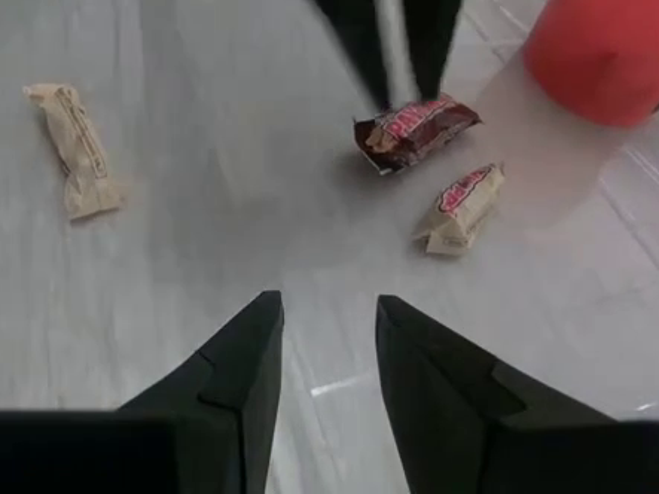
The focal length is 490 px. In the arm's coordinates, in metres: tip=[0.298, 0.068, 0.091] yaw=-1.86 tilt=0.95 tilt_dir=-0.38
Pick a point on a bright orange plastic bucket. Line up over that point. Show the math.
Bright orange plastic bucket: at (644, 20)
Going straight down, the gripper lands at: (277, 415)
Gap right in the image ~ 0.209 m
Gap up in the image ~ 0.219 m
Image right, in the arm's axes = (cos(yaw), sin(yaw)) = (cos(-1.86), sin(-1.86)) = (-0.285, -0.958)
Image up, in the arm's axes = (-sin(yaw), cos(yaw)) = (0.958, -0.285)
Move = gap right * image right + gap up * image up = 0.209 * (-0.285, -0.958) + 0.219 * (0.958, -0.285) = (0.150, -0.263) m
Target = tip + move = (0.298, 0.068) + (0.150, -0.263) = (0.448, -0.195) m
Length of the move = sqrt(0.150**2 + (-0.263)**2) = 0.303 m
Lined up already (within 0.02 m)? 0.303 >= 0.02, so no
